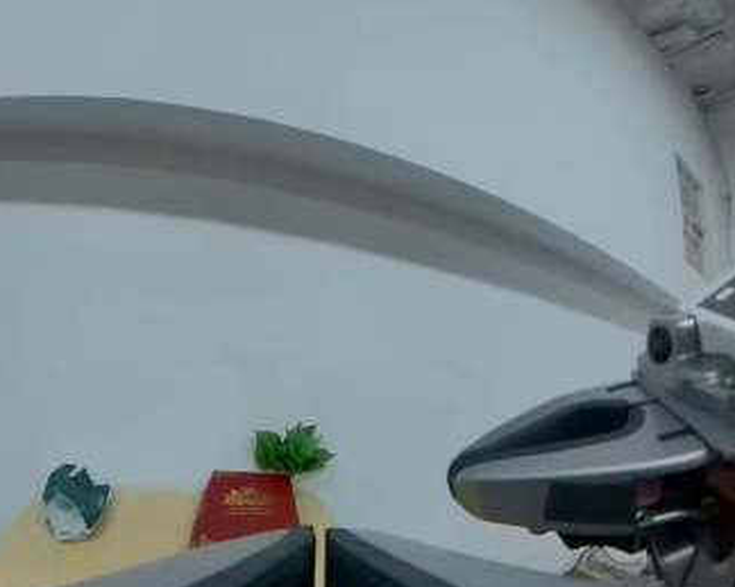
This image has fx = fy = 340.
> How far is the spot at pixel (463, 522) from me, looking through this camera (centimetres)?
The spot at pixel (463, 522) sits about 89.9 centimetres away.
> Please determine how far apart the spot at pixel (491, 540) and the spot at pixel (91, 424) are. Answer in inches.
About 48.1 inches apart.
